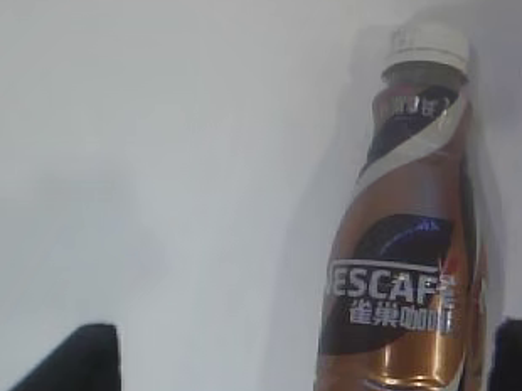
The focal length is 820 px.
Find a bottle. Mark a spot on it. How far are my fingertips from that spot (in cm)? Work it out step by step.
Where the fingertips would meet: at (303, 381), depth ≈ 12.0 cm
Bottle: at (399, 366), depth ≈ 26.7 cm
Forward = object depth - fingertip depth = 26.7 - 12.0 = 14.7 cm
Right of the fingertips ≈ 3.4 cm
Down from the fingertips ≈ 3.4 cm
Distance = √(forward² + right² + down²) = √(14.7² + 3.4² + 3.4²) = 15.5 cm
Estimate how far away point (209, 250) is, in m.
0.343
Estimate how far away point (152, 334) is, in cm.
34.0
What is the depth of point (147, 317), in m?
0.341
